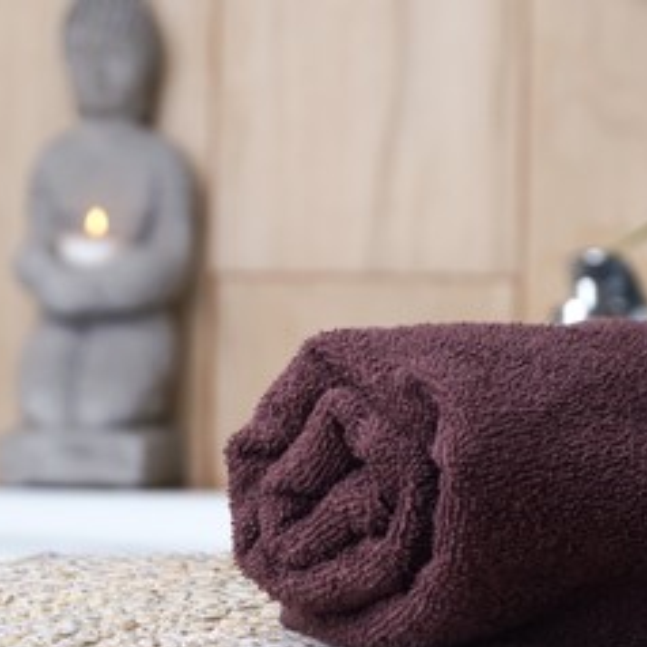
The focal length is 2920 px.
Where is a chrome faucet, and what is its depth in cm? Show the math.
Location: (604, 289)
Edges: (574, 281), (645, 300)
Size in the image = √((645 − 574)² + (300 − 281)²) = 73 px
True size ≈ 4.0 cm
Distance = focal length × true size / size in the image = 2920 × 4.0 / 73 = 160.0 cm
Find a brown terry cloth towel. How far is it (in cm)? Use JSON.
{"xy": [515, 487], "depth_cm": 71.8}
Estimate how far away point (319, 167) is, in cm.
192.2
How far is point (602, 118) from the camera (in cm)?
189.9
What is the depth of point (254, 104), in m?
1.925
